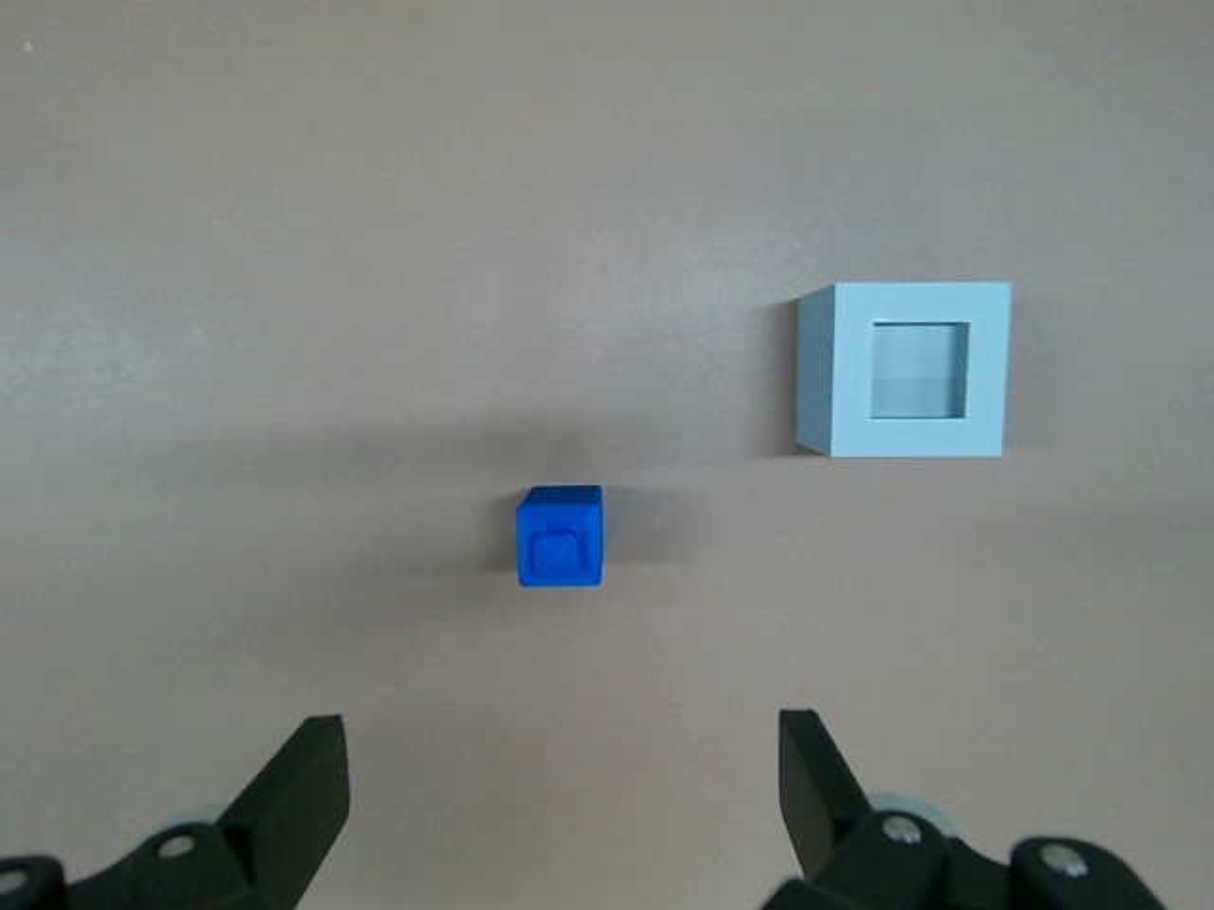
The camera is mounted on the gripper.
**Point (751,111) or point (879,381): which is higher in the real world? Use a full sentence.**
Of point (751,111) and point (879,381), point (879,381) is higher.

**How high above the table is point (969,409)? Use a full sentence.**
Point (969,409) is 78mm above the table.

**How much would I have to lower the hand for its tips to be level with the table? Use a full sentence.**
To bring its tips level with the table, the hand must descend 313mm.

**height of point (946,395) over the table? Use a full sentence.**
Relative to the table, the height of point (946,395) is 69mm.

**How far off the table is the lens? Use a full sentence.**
The camera is 461mm above the table.

